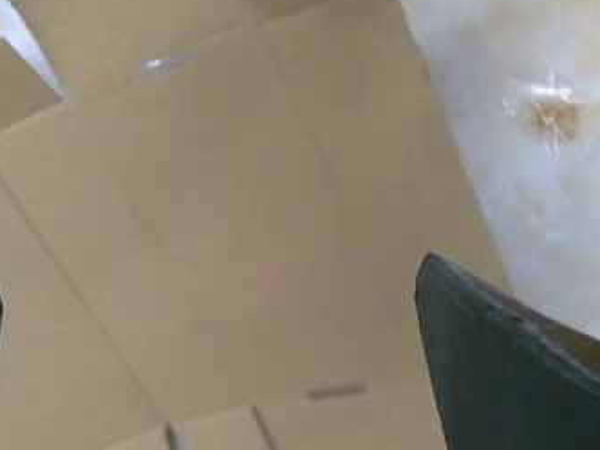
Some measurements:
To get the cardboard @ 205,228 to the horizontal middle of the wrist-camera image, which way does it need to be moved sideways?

right

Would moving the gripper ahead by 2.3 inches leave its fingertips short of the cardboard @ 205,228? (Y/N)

Y

